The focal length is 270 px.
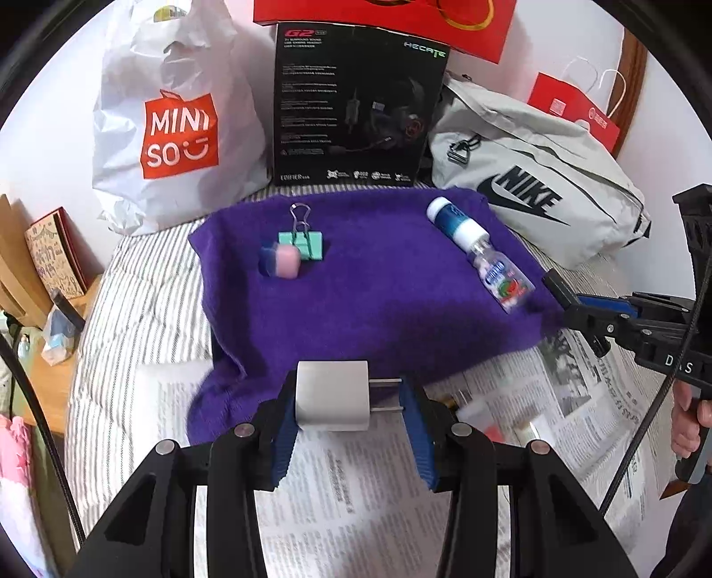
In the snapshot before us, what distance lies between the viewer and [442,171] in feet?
1.183

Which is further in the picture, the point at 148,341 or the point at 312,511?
the point at 148,341

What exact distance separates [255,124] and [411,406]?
1.060 ft

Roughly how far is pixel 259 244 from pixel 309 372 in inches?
7.78

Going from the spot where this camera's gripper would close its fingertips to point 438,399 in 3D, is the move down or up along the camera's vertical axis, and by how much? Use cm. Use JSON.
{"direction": "down", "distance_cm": 3.5}

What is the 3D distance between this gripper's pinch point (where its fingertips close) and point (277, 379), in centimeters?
7.7

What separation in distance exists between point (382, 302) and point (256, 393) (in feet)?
0.443

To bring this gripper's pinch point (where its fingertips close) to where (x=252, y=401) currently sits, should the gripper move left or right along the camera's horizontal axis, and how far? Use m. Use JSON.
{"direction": "left", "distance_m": 0.058}

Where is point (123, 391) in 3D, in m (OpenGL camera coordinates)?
(-0.194, -0.070, -0.164)

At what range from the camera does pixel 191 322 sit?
0.213 m

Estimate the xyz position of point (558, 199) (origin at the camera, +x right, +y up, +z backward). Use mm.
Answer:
(283, 149, -273)

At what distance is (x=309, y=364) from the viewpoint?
0.104 meters

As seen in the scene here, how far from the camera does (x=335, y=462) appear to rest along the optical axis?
16.4 centimetres

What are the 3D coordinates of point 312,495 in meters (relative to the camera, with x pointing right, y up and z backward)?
(-0.026, -0.122, -0.147)

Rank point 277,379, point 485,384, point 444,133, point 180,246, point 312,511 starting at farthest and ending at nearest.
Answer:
point 444,133 → point 180,246 → point 485,384 → point 277,379 → point 312,511

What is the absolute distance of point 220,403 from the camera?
139 millimetres

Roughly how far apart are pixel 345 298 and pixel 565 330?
262mm

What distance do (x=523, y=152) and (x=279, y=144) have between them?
33.8 cm

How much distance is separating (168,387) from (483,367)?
26.2cm

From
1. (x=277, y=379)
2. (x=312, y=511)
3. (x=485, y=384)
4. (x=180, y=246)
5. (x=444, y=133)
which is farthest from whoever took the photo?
(x=444, y=133)

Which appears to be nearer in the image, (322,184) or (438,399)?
(438,399)

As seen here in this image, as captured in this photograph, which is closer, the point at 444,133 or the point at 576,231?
the point at 576,231

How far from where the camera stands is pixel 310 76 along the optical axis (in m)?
0.226

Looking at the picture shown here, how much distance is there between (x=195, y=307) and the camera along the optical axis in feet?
0.730

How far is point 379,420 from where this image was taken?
185 millimetres

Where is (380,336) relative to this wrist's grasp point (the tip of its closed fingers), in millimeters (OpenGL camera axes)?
(24, 12, -90)

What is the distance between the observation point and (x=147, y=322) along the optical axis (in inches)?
8.12
